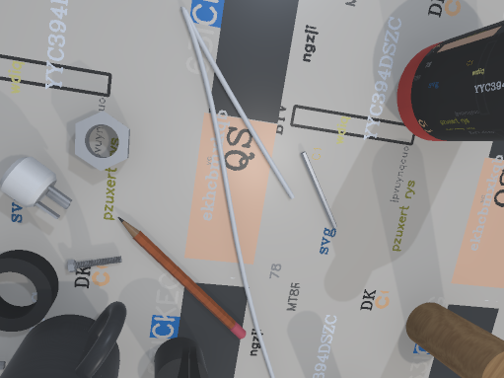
- What's the sideways correction so the jaws line up with the cylinder at (x=171, y=364) (mm)?
- 14 millimeters to the left
- If we only count the gripper's forward direction, how far is the pencil from the fingertips (mm)?
- ~107 millimeters
- how far left-right is the bolt at (x=92, y=263) relative to the hand
Measure in mm.
- 68 millimeters to the left
- How far apart are the fingertips and the nut (mm)?
- ~142 millimeters
